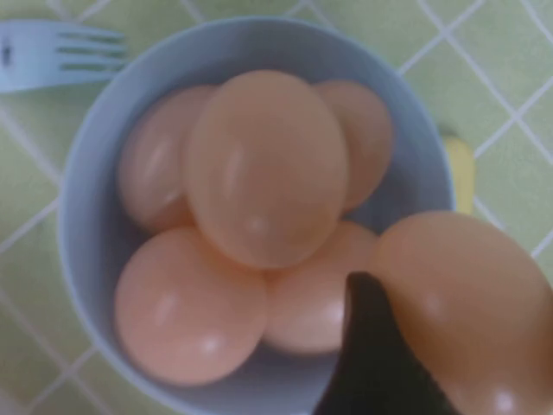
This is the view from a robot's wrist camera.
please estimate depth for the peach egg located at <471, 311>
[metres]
0.103 meters.

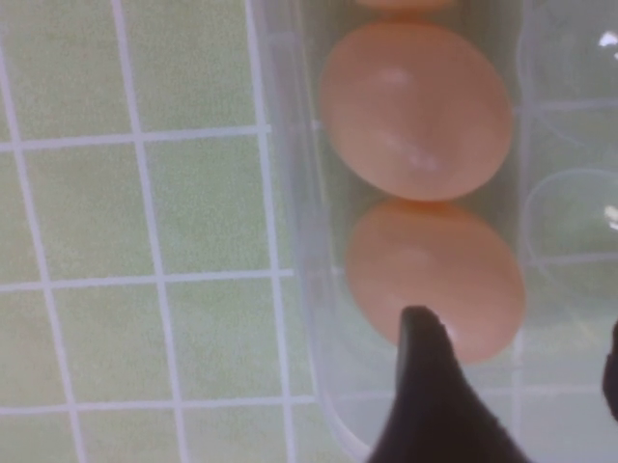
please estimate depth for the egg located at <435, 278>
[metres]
0.157 meters.

